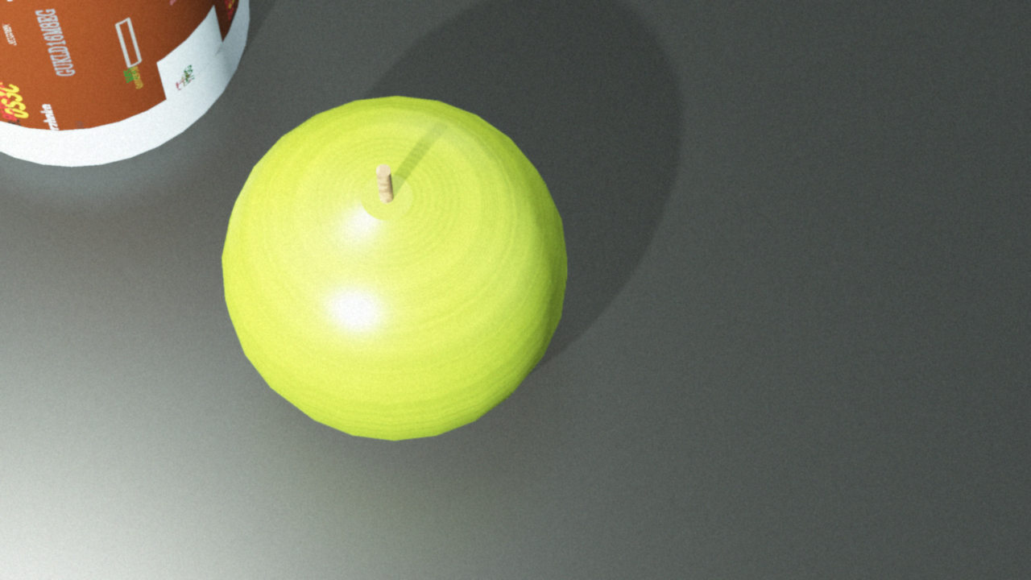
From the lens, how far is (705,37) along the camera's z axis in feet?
1.807

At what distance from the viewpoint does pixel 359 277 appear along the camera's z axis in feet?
1.536

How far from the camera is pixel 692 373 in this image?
520 mm

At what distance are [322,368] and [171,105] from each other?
8.3cm

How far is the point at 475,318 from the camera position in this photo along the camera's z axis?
47.2 centimetres

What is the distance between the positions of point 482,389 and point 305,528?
5.0cm

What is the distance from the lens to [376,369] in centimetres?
47.3

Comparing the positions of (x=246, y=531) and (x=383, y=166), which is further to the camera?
(x=246, y=531)

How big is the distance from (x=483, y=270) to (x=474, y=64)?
0.288 ft

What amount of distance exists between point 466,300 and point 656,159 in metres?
0.082

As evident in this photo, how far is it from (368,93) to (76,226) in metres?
0.064

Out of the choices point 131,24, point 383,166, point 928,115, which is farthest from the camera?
point 928,115

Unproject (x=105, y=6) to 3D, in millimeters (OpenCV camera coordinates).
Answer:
(-74, -51, 490)

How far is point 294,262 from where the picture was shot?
1.549 feet

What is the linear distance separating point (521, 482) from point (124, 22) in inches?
4.44

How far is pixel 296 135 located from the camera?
0.488 metres

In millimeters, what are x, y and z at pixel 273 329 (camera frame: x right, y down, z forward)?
(-43, 7, 477)

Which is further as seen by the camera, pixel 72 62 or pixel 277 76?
pixel 277 76

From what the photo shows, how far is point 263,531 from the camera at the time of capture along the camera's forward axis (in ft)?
1.667

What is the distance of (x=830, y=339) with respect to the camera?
0.523 m

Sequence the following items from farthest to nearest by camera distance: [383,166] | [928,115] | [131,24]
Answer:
[928,115]
[131,24]
[383,166]

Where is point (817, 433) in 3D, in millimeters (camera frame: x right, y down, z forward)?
(57, 27, 515)
